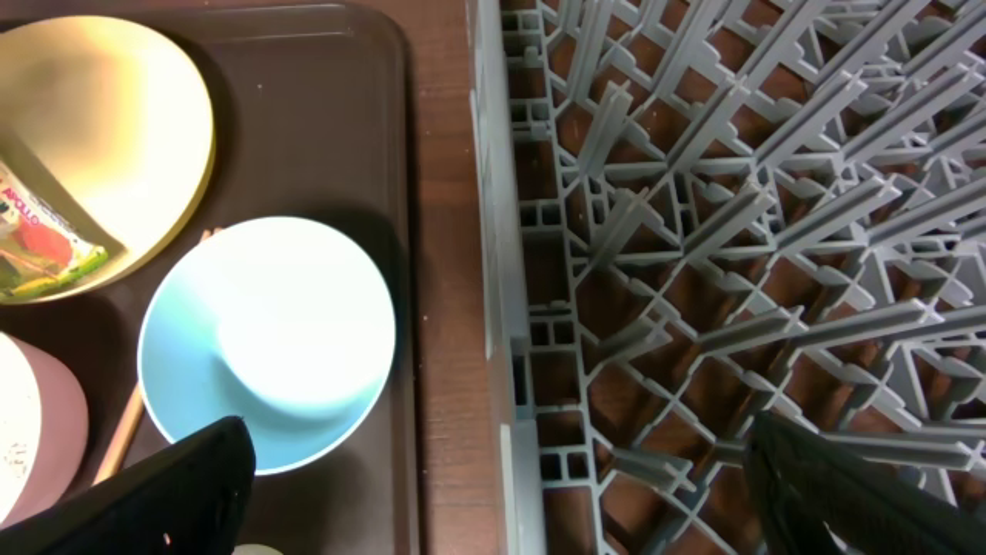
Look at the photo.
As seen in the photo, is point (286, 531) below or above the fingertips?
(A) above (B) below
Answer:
B
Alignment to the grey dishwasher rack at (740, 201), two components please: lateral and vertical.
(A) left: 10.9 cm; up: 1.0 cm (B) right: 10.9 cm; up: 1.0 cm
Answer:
B
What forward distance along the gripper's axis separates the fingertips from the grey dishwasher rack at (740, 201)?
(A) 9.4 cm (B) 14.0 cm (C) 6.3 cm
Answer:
B
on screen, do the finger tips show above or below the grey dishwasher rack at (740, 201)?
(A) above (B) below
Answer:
B
